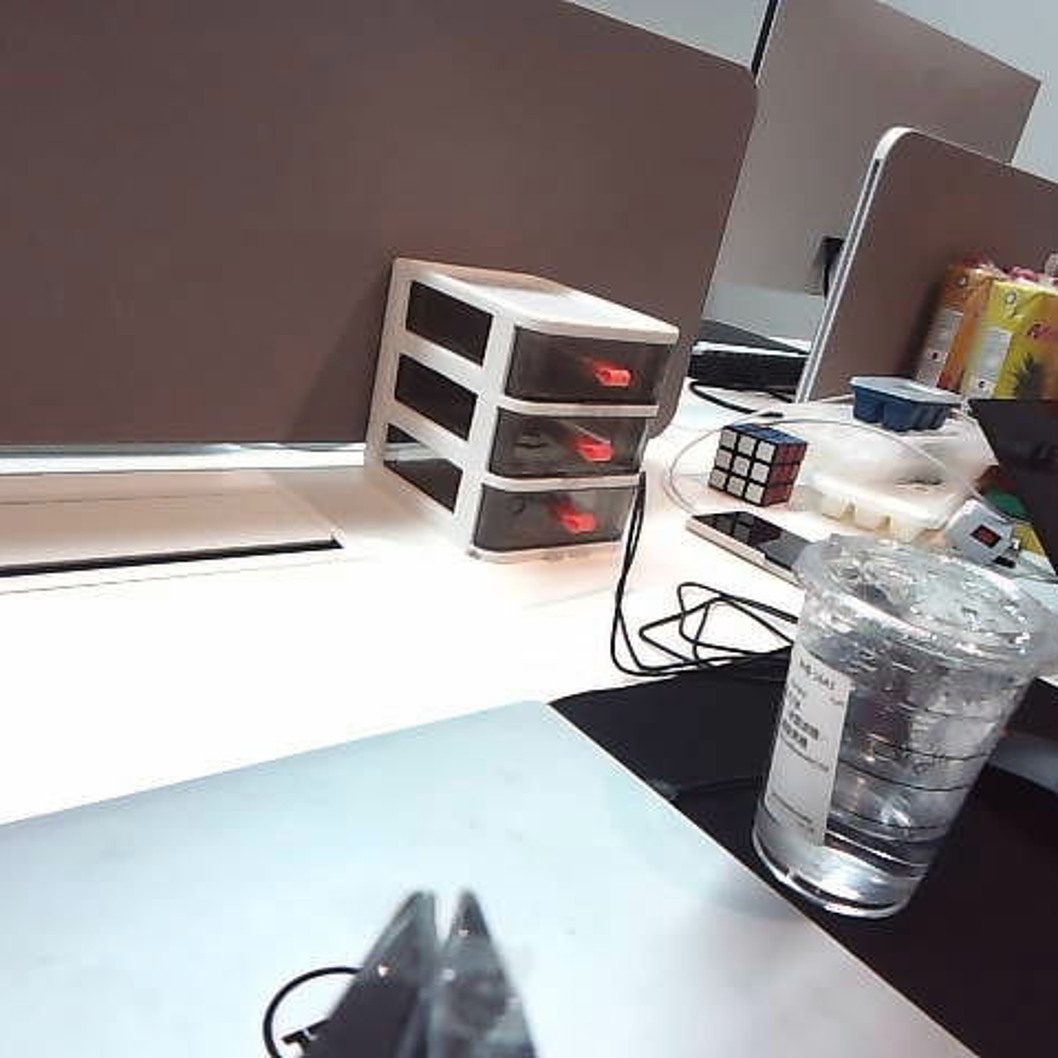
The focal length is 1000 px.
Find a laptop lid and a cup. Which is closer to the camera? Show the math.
Laptop lid: pixel (148, 880), depth: about 29.2 cm
Cup: pixel (895, 726), depth: about 34.3 cm
Depths: 29.2 < 34.3
Closer: laptop lid
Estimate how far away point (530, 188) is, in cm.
71.8
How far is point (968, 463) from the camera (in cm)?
95.8
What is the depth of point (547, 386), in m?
0.60
